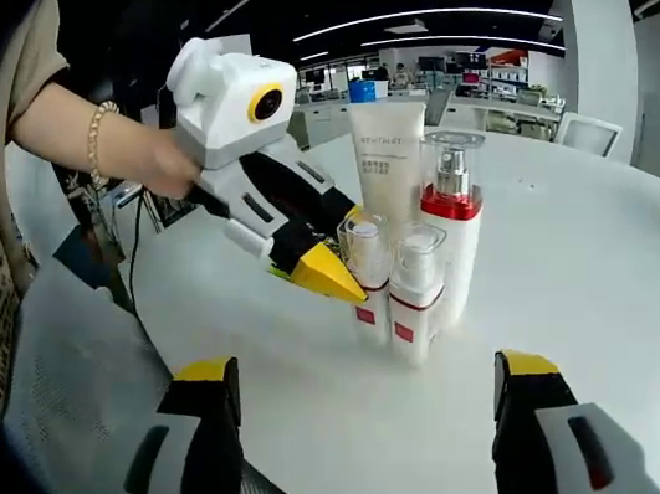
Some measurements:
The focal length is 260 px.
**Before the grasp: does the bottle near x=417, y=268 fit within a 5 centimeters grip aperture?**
yep

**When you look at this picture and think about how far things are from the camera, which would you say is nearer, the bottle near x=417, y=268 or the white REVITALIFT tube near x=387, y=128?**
Closer: the bottle

